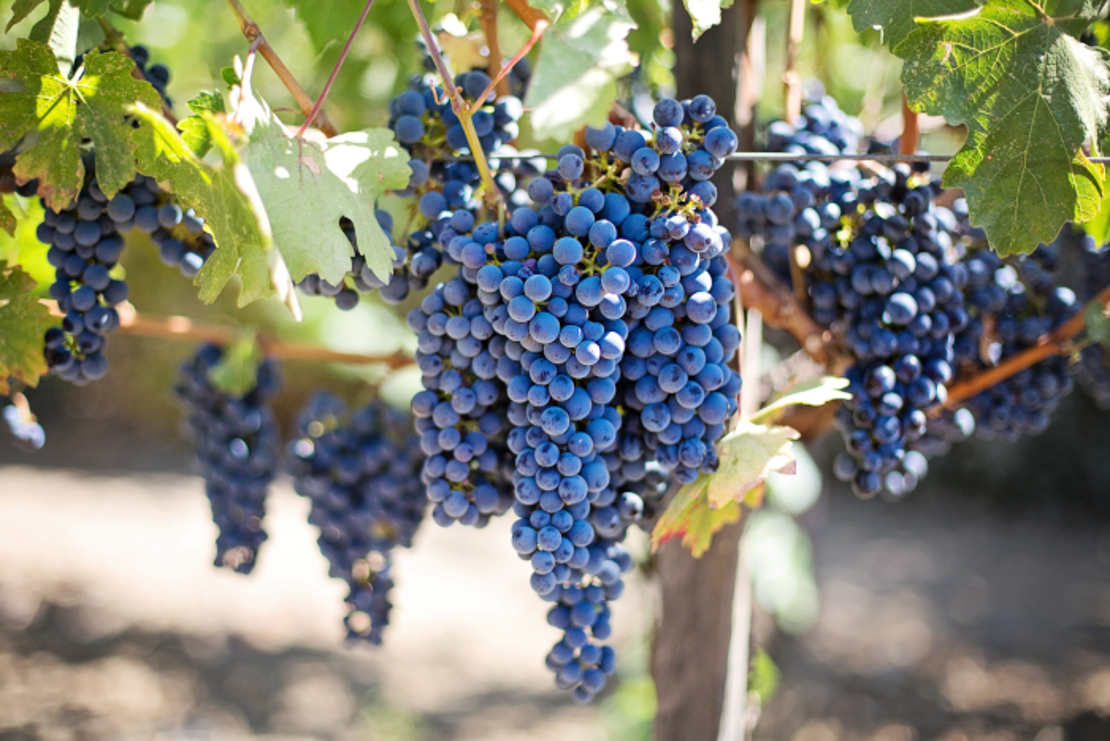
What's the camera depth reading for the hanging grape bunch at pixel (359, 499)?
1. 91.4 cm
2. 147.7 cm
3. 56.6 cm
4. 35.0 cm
3
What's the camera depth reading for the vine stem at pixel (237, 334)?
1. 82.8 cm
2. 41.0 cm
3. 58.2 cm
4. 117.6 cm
3
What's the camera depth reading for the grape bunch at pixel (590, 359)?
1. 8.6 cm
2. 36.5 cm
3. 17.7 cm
2
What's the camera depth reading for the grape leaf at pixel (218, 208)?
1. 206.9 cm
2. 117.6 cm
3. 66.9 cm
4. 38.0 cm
4
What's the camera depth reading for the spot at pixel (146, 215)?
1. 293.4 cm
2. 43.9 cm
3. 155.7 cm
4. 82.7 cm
2
